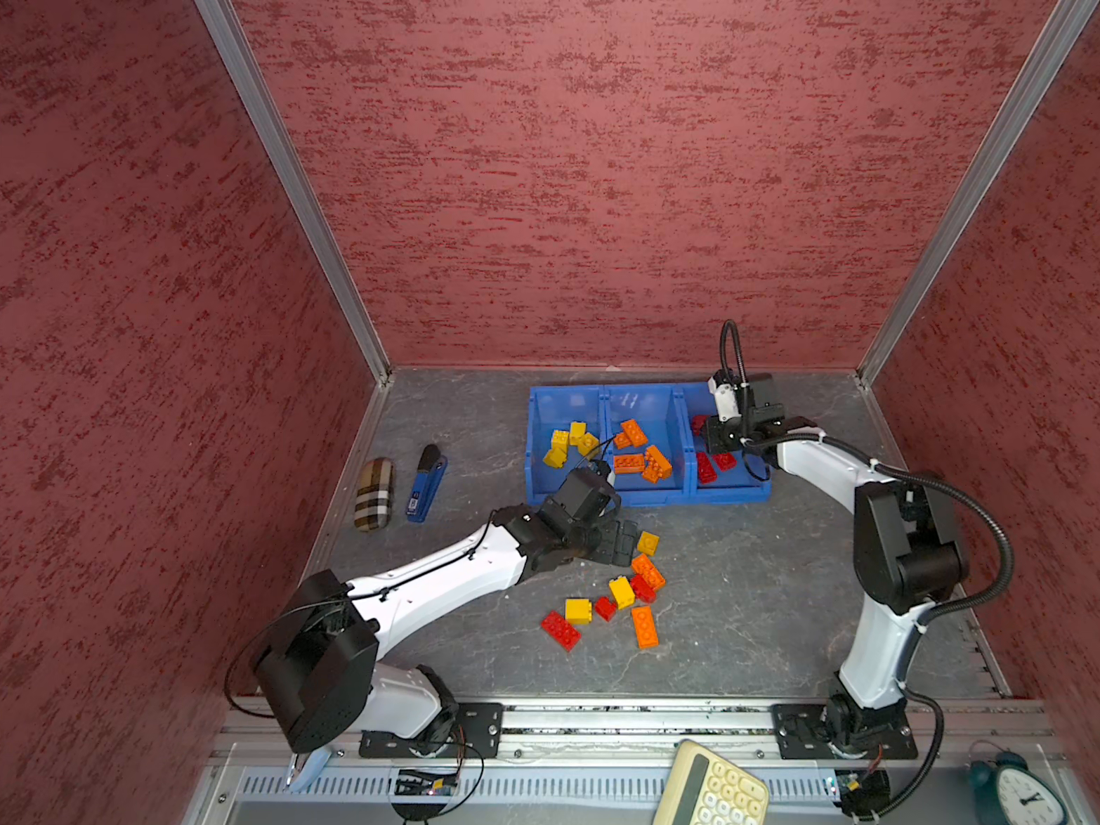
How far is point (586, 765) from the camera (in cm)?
74.0
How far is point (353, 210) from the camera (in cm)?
96.5
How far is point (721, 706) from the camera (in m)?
0.794
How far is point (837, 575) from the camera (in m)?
0.914
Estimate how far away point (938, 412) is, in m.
1.022
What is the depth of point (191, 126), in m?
0.692
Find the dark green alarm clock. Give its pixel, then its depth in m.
(1014, 801), 0.675 m
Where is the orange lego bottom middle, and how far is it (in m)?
(644, 621), 0.857 m
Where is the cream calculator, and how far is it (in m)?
(706, 796), 0.692 m
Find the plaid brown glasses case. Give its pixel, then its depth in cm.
(376, 480), 100.1 cm
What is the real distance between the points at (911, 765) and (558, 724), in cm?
51.6
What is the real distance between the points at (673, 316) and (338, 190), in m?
0.705
